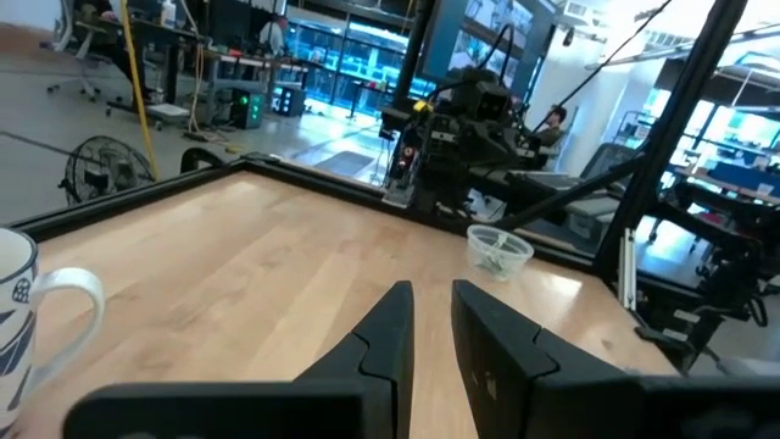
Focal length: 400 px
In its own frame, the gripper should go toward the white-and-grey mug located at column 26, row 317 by 7.8in to the left and 2.3in down.
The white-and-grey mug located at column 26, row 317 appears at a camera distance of 7.9in.
